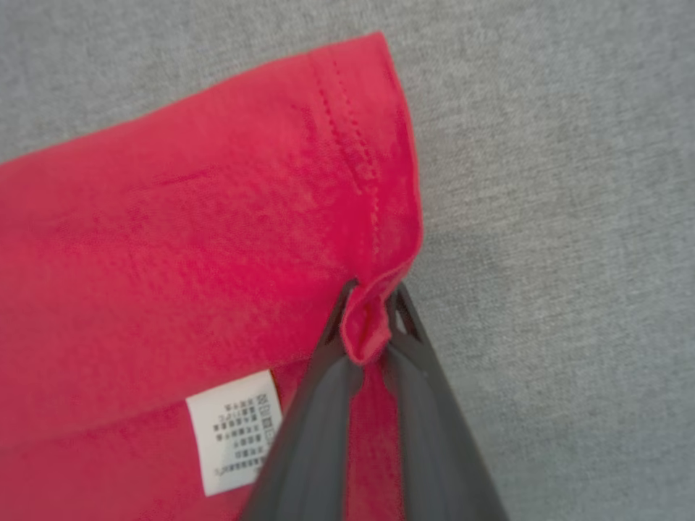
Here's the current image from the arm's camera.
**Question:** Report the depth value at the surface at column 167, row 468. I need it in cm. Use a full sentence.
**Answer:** The estimated depth of the surface at column 167, row 468 from the camera is 10.4 cm.

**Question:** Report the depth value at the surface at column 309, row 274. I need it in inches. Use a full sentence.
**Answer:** The surface at column 309, row 274 has a depth from the camera of 3.9 in.

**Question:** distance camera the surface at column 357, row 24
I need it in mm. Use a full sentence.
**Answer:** Looking through the camera, the surface at column 357, row 24 is about 97 mm away.

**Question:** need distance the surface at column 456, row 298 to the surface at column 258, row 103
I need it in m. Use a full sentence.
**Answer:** The surface at column 258, row 103 lies at a distance from the surface at column 456, row 298 of about 0.075 m.

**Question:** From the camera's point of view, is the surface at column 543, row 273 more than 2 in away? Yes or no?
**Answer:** yes

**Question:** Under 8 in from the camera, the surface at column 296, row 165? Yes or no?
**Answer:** yes

